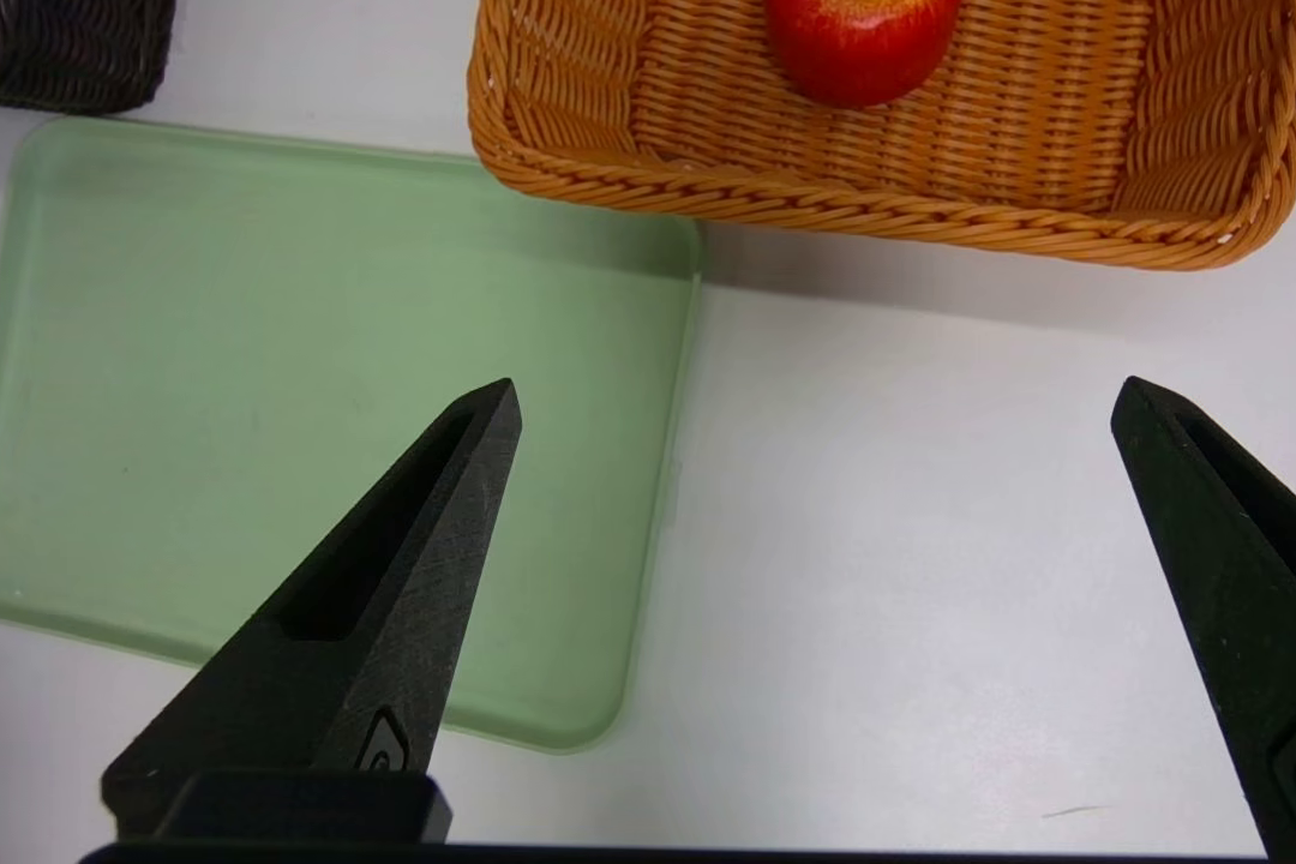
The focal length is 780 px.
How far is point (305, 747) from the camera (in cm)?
6.1
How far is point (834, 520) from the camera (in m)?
0.355
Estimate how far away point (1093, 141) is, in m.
0.335
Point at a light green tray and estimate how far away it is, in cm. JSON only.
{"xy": [273, 361], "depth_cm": 39.6}
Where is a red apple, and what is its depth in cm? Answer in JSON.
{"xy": [862, 41], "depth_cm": 28.6}
